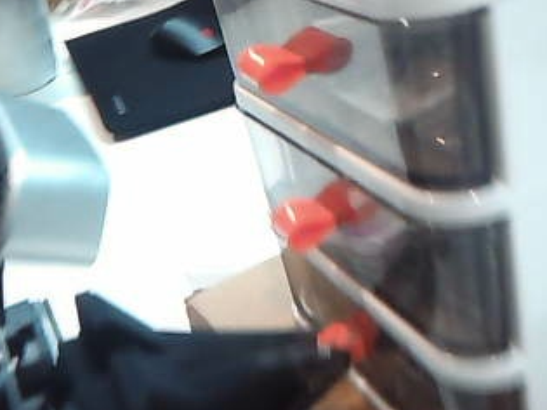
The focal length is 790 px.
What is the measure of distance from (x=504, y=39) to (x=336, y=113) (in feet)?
0.196

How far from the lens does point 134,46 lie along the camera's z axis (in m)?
0.963

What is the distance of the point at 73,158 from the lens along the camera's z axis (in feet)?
0.585

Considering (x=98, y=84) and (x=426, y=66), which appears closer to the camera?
(x=426, y=66)

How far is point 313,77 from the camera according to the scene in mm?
212

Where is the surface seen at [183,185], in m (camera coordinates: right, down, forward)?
(-0.075, -0.017, 0.665)

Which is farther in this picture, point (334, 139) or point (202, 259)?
point (202, 259)

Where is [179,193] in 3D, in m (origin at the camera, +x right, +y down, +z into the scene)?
(-0.077, -0.009, 0.654)

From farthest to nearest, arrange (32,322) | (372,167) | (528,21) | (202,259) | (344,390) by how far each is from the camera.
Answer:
(202,259) → (344,390) → (32,322) → (372,167) → (528,21)

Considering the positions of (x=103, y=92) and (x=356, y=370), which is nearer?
(x=356, y=370)

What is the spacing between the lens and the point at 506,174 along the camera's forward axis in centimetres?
17.4

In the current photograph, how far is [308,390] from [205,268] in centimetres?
29.3

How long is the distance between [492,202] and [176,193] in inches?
19.59

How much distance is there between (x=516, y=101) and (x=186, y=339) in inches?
5.04

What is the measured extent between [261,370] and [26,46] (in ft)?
2.611

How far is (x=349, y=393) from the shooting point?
0.278 metres

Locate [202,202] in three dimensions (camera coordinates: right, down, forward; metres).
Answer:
(-0.056, -0.002, 0.630)

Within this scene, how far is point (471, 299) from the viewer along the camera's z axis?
0.626 ft

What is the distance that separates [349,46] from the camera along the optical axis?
191 millimetres

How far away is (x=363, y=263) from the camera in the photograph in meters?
0.229

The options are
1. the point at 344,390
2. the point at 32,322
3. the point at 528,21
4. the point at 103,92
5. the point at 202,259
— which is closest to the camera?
the point at 528,21

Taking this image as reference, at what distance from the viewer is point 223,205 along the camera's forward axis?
0.620 metres

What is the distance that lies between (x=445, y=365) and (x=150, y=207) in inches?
18.24
